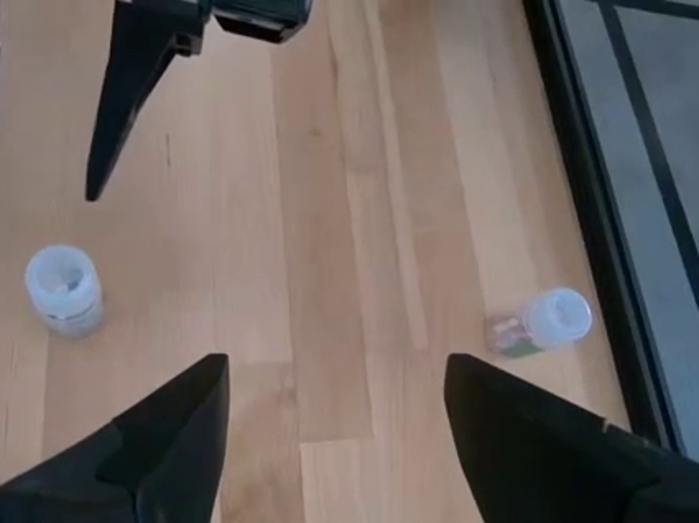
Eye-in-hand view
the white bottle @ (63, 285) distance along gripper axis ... 13.9 cm
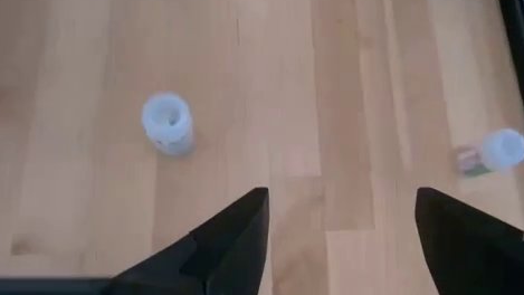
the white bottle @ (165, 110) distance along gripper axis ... 14.7 cm
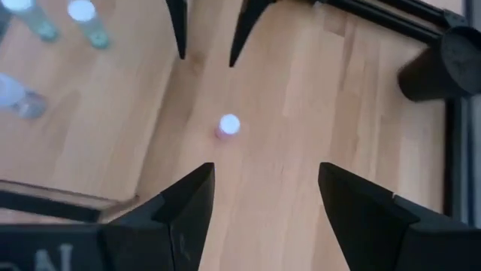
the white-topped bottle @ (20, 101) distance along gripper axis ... 14.4 cm
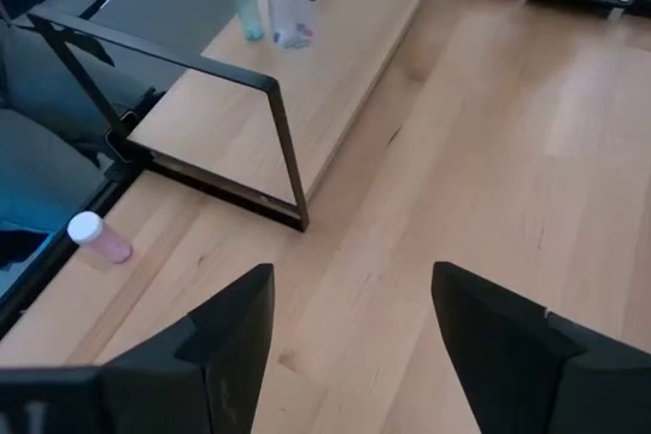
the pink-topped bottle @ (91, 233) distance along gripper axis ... 20.0 cm
